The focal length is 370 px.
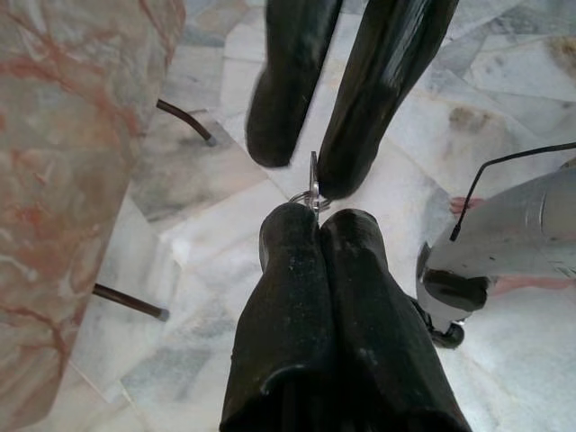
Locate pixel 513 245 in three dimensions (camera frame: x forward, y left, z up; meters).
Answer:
(0.325, -0.202, -0.022)

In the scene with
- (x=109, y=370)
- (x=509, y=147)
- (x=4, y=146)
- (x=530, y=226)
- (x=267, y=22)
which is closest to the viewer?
(x=267, y=22)

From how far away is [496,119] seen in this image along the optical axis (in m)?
0.99

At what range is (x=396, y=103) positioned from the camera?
0.255 feet

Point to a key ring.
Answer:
(313,184)

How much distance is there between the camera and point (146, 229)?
87.3 cm

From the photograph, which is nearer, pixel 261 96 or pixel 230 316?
pixel 261 96

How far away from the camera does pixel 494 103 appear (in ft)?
3.32

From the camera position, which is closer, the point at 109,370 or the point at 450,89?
the point at 109,370

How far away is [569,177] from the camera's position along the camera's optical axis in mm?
287

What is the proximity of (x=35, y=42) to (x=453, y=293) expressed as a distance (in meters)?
0.59

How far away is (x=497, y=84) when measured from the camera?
1.04 m

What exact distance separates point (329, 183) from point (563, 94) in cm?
126.4

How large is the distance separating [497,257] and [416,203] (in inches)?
21.92

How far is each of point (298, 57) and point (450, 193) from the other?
917 mm

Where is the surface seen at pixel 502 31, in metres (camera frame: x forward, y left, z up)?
(1.125, -0.671, 0.594)

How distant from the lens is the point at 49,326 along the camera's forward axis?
51.3 centimetres

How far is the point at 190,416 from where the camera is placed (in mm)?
731
